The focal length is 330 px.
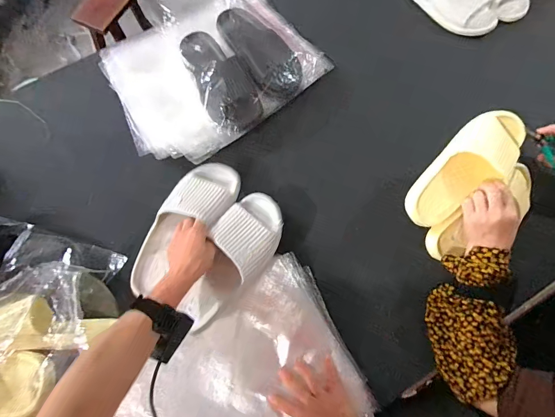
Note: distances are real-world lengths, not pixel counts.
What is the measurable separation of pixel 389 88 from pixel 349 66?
0.129 m

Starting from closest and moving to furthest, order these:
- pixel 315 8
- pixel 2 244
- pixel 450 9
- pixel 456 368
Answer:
pixel 456 368
pixel 2 244
pixel 450 9
pixel 315 8

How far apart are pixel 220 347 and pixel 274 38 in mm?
615

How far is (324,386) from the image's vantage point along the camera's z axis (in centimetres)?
55.5

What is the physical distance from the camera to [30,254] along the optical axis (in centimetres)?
60.8

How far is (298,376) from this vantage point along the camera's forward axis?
1.849ft

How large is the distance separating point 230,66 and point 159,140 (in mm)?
211

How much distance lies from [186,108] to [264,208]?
28.2cm

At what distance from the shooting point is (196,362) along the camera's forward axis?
566mm

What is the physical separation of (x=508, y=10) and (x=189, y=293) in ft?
3.131

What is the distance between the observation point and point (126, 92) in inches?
28.97

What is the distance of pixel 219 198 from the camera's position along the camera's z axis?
58.3 centimetres

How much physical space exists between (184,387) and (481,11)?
39.97 inches

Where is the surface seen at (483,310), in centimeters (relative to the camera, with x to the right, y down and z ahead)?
(32.7, 16.2, 52.3)

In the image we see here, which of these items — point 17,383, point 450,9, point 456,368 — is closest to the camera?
point 17,383

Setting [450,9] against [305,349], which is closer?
[305,349]

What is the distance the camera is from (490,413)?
1.640 feet

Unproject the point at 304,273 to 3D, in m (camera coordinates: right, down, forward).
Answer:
(0.049, 0.120, 0.602)

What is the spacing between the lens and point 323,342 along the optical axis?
576 mm

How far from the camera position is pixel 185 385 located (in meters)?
0.552

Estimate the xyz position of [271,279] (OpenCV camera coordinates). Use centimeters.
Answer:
(-1.1, 12.6, 58.5)

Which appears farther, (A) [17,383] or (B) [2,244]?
(B) [2,244]

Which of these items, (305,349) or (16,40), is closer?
(305,349)
